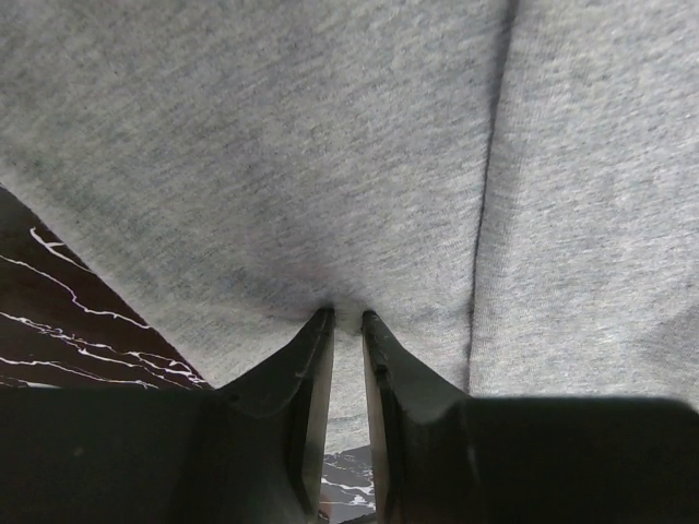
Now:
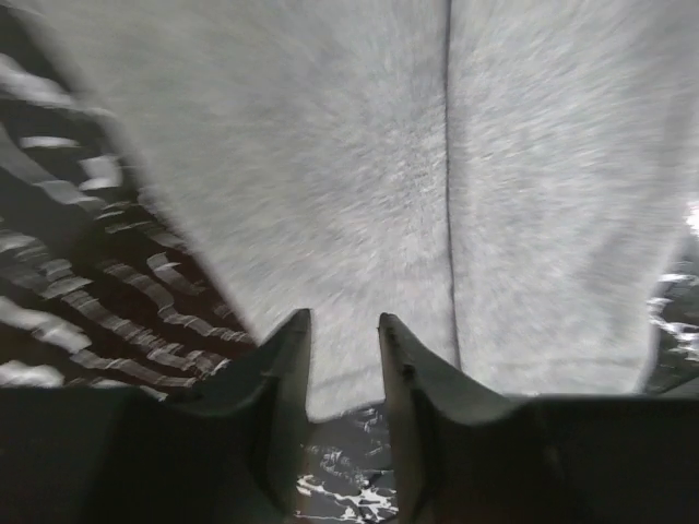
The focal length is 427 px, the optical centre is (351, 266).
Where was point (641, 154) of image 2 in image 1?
out of view
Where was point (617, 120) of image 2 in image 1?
out of view
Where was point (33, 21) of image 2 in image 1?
out of view
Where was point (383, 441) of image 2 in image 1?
hidden
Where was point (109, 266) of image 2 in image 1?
out of view
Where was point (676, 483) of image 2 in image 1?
on the gripper
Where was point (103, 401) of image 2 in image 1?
on the gripper
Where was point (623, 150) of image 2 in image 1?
out of view
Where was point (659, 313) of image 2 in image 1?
out of view
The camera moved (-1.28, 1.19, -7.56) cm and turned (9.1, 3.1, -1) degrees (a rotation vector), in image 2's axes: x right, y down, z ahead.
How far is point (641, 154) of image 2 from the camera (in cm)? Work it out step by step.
Match in image 1: out of view, so can't triangulate
Depth ≈ 16.3 cm
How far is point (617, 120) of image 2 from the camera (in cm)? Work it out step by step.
Match in image 1: out of view, so can't triangulate
Depth ≈ 15.5 cm
